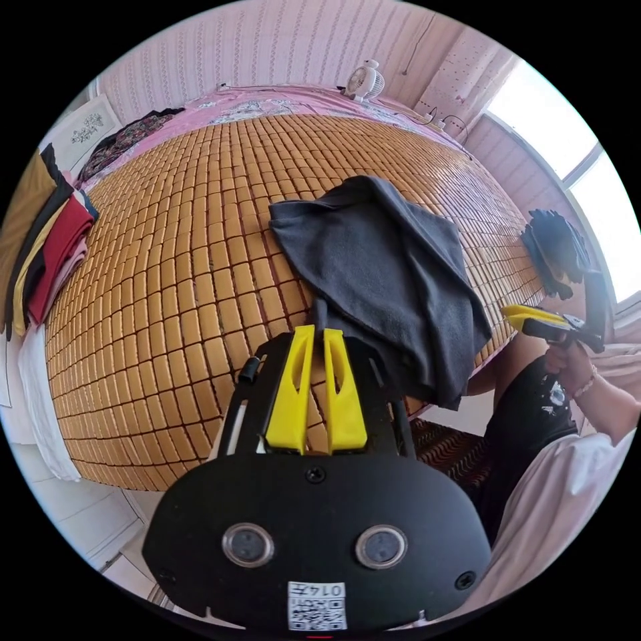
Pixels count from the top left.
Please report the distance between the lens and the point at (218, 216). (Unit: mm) around 244 millimetres
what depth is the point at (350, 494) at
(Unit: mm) around 40 millimetres
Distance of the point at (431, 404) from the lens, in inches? around 9.2 inches
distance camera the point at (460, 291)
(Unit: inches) around 10.1 inches
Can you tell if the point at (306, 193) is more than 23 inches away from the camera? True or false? false
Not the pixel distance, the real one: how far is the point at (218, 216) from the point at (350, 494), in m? around 0.350 metres
